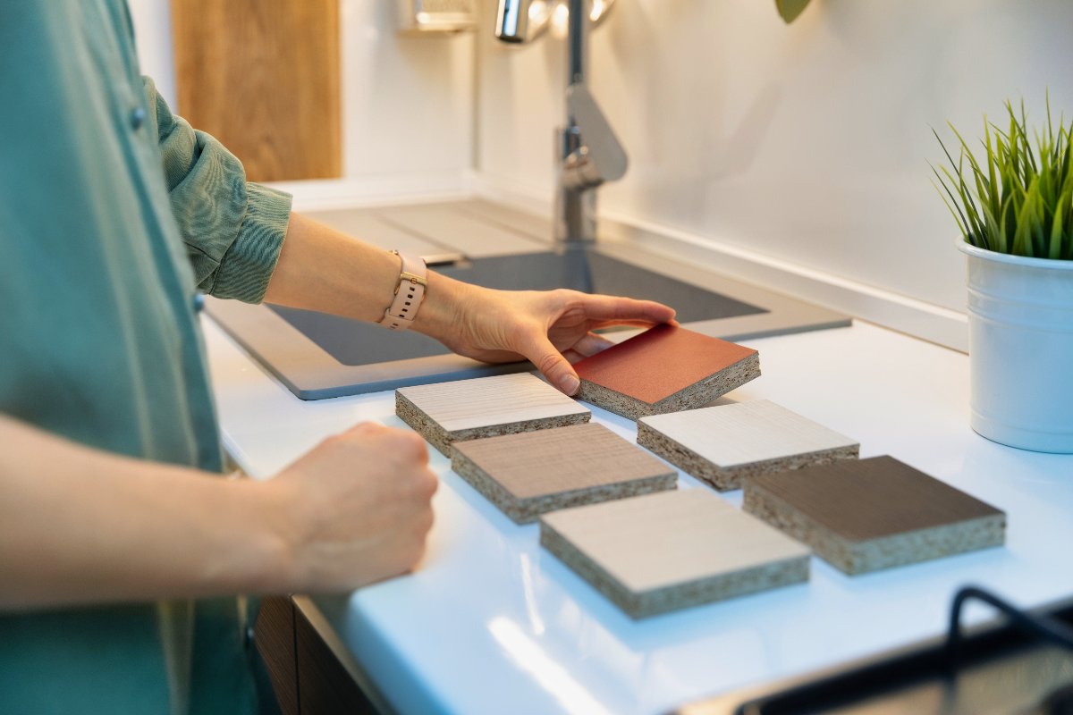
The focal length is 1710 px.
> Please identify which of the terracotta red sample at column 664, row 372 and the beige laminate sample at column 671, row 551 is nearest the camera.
beige laminate sample
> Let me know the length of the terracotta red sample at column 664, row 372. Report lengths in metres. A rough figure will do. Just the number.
0.11
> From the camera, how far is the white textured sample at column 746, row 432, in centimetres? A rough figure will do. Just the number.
100
